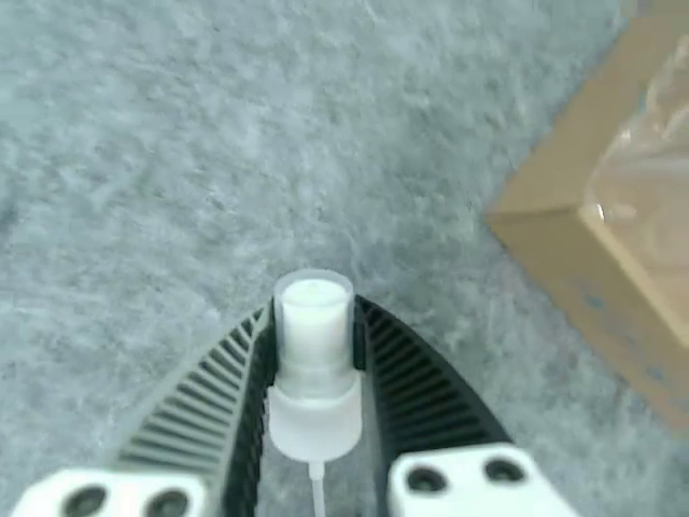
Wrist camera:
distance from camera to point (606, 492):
204 mm
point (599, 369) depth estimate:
202 mm
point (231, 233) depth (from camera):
164 mm
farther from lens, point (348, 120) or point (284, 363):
point (348, 120)
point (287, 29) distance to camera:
171 mm
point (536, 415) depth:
194 mm
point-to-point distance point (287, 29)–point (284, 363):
118 mm
